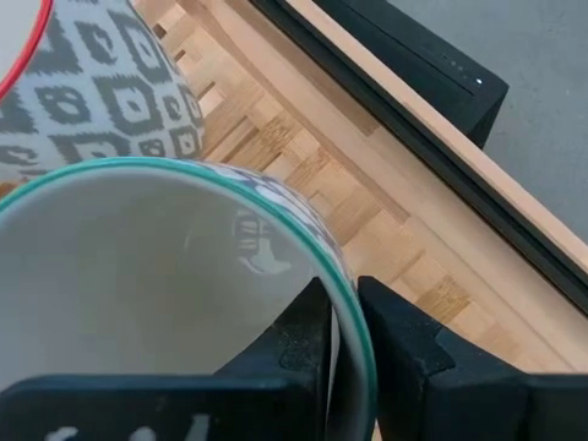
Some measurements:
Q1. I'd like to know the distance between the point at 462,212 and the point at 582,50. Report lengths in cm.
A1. I'd say 106.8 centimeters.

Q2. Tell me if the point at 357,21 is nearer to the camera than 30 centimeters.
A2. No

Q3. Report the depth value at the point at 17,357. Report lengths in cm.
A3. I'd estimate 10.3 centimeters.

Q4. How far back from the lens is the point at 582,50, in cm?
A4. I'd estimate 103.7 centimeters.

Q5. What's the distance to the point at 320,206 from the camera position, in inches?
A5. The camera is 7.4 inches from the point at 320,206.

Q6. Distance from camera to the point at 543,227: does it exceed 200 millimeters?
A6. Yes

